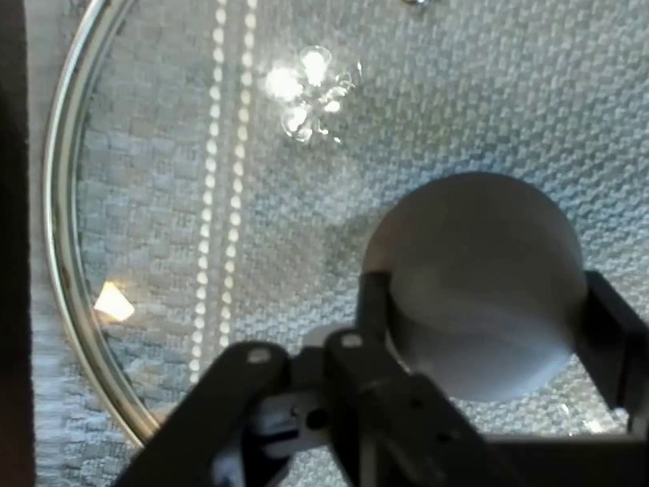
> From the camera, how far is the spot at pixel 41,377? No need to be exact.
22 centimeters
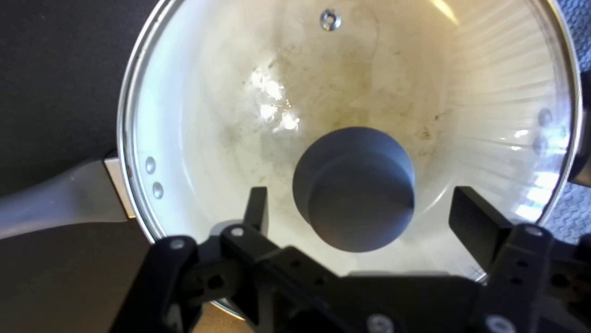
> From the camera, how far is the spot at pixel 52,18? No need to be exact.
24 centimeters
